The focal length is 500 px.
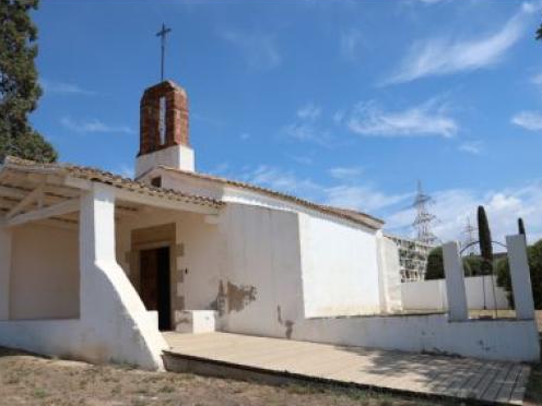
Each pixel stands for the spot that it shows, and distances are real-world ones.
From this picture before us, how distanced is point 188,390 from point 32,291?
24.4 ft

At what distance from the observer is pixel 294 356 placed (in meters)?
7.40

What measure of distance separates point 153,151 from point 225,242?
165 inches

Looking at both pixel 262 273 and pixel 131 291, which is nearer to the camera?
pixel 131 291

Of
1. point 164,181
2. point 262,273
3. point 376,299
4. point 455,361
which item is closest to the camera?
point 455,361

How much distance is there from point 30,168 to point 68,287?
193 inches

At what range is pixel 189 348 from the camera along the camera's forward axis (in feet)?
25.0

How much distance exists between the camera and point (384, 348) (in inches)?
329

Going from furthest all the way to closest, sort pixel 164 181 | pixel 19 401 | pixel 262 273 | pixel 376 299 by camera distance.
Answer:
pixel 376 299 → pixel 164 181 → pixel 262 273 → pixel 19 401

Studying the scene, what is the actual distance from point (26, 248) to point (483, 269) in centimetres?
1797

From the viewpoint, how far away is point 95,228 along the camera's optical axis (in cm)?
819

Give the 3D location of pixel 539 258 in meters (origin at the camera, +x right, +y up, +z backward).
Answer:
(9.36, -1.93, -17.62)

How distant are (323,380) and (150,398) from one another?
202 centimetres

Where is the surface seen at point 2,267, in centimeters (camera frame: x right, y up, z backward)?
(-596, -144, -1086)

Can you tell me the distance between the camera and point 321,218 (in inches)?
535

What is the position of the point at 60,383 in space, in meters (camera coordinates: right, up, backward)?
(-2.75, -2.36, -6.38)

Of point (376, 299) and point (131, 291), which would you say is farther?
point (376, 299)

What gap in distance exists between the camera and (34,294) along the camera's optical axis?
464 inches

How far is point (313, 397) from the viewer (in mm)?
5453

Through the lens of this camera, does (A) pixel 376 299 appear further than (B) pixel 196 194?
Yes

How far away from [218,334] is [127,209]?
4.00m

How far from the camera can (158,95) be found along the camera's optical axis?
1353 cm

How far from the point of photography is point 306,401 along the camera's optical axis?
5334 mm
